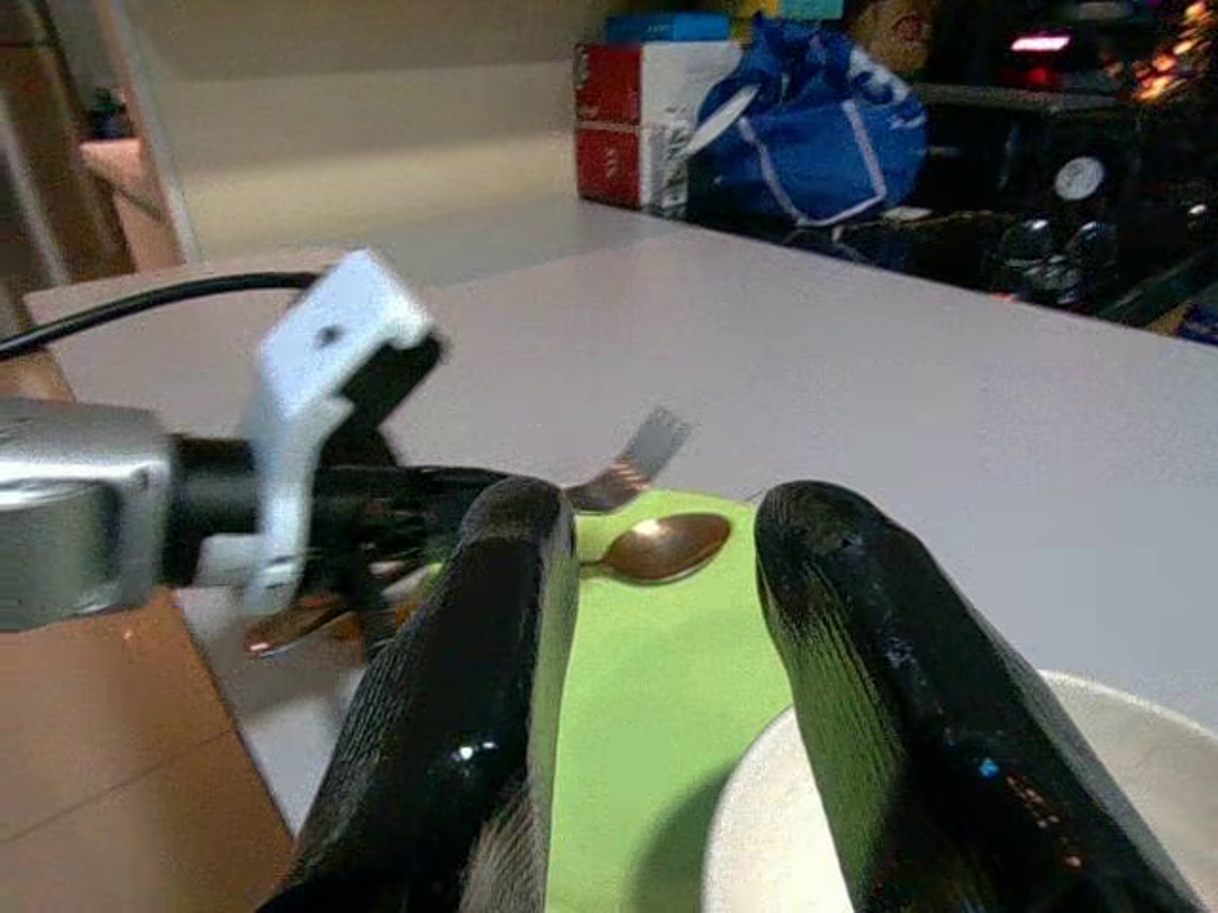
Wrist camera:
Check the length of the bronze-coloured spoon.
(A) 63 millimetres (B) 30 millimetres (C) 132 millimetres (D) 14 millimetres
(A) 63 millimetres
